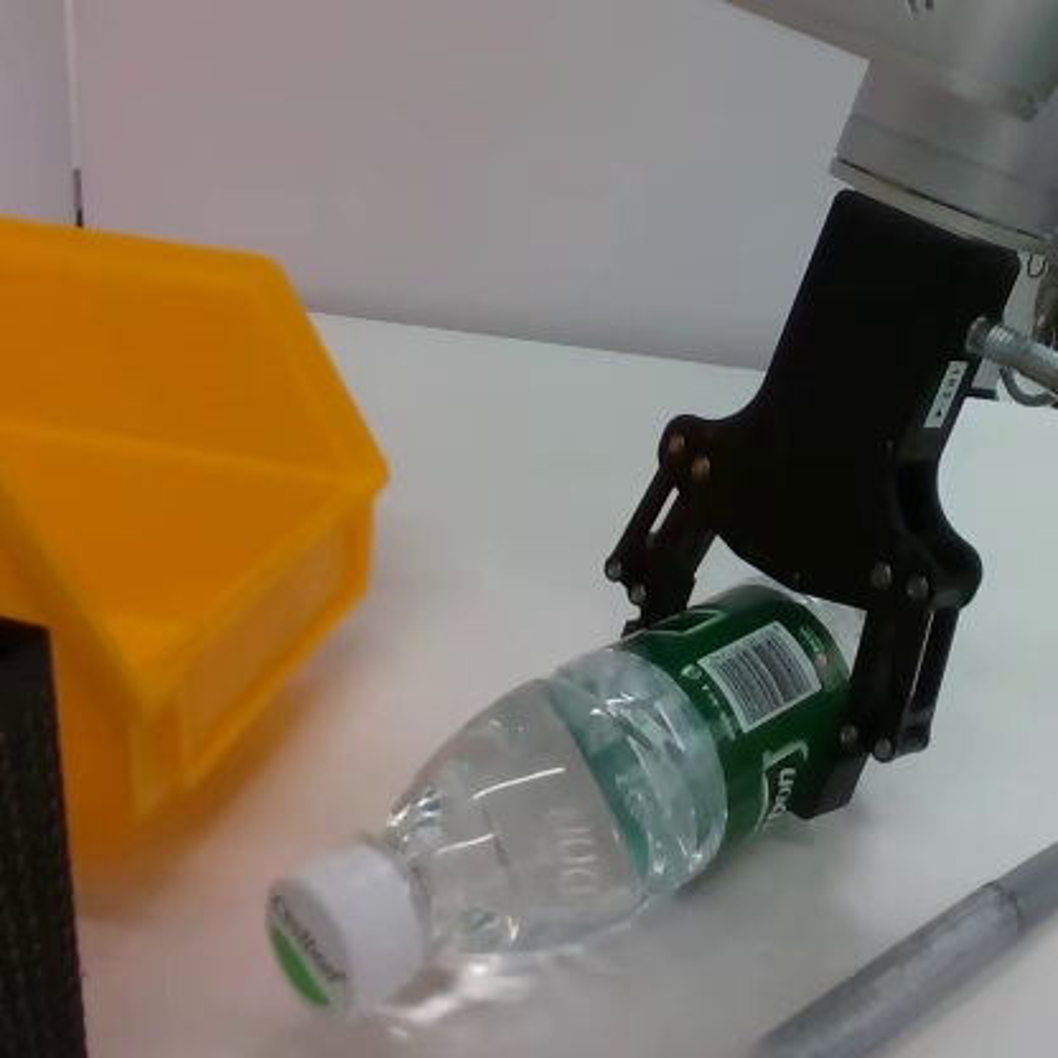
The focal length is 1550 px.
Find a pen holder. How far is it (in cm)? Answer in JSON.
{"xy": [19, 937], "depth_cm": 26.9}
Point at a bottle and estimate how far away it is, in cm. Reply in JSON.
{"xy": [588, 792], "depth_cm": 32.8}
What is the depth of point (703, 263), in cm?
77.6
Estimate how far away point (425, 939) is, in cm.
30.6
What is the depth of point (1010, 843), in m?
0.424
